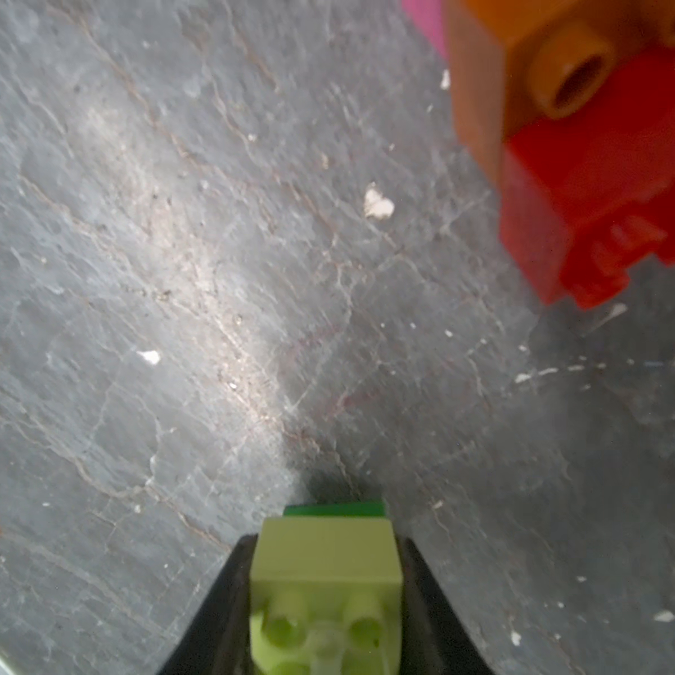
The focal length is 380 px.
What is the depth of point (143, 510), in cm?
12.3
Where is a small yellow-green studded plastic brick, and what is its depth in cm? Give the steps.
Pixel: (327, 563)
Edges: (250, 595), (401, 595)
Size in the image = 401 - 250 = 151 px
Actual size ≈ 3.1 cm
Distance = focal length × actual size / size in the image = 380 × 3.1 / 151 = 7.8 cm
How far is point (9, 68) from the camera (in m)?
0.09
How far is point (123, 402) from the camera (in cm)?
11.0
